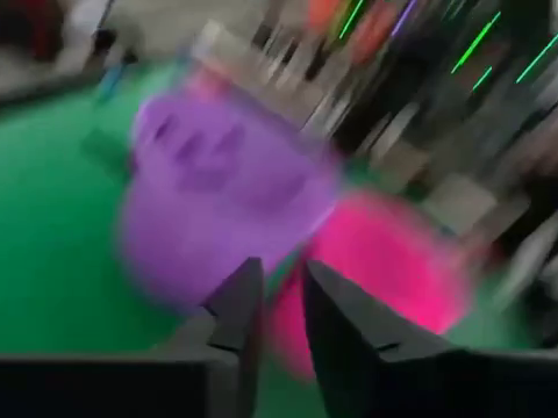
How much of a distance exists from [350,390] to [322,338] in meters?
0.016

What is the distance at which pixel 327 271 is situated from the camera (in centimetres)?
9.6

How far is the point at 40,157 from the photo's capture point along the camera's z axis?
375 millimetres

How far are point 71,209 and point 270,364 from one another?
0.782 ft

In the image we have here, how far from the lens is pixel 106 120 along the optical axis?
0.472m

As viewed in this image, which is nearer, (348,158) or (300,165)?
(300,165)

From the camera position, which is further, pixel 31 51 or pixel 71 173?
pixel 31 51

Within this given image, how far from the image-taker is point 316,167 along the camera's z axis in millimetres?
356

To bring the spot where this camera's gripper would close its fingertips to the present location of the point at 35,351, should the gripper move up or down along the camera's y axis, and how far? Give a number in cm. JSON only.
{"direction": "down", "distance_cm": 8.0}

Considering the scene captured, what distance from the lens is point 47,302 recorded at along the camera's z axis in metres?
0.277

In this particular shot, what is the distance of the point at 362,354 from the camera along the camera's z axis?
0.210ft

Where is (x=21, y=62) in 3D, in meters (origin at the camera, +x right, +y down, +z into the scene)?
(-1.364, -0.780, 1.890)

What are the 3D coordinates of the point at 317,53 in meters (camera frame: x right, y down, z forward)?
(0.170, -0.688, 1.688)

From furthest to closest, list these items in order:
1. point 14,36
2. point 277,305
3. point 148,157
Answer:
1. point 14,36
2. point 277,305
3. point 148,157

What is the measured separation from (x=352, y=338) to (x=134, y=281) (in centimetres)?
29.9

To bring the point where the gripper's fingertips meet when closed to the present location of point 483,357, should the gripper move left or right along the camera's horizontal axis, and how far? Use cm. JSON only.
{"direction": "right", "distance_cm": 1.7}

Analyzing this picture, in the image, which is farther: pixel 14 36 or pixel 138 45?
pixel 14 36

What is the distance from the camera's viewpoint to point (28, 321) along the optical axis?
261mm

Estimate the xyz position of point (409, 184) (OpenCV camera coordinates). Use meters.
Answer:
(0.275, -0.053, 0.817)

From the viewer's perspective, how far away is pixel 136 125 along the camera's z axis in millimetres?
260

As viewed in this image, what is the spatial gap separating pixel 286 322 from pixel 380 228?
14.0cm

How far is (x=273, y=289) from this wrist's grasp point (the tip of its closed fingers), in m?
0.286

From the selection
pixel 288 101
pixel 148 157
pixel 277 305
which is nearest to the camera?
pixel 148 157

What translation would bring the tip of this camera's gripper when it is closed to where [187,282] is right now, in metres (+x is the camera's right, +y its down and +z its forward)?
(-0.074, 0.037, 0.179)

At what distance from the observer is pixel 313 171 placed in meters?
0.358

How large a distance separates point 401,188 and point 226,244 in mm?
604

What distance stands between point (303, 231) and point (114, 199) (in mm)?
224
